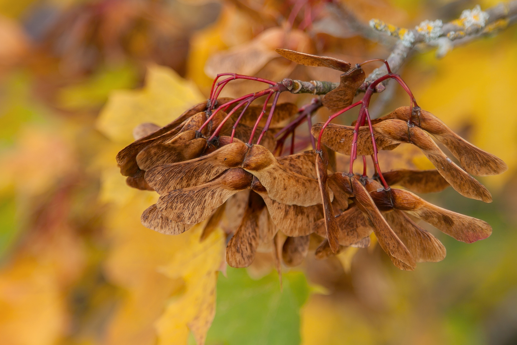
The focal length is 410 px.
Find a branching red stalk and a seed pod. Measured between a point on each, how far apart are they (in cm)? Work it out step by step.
Branching red stalk: at (375, 151), depth ~ 12.0 cm
Seed pod: at (452, 142), depth ~ 11.9 cm
Difference in the image plane ~ 2.2 cm
Depth difference = 12.0 - 11.9 = 0.1 cm
Total distance = sqrt(difference in the image plane**2 + depth difference**2) = sqrt(2.2**2 + 0.1**2) = 2.2 cm
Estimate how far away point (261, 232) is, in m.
0.14
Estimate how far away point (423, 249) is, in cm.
11.9
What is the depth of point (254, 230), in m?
0.13
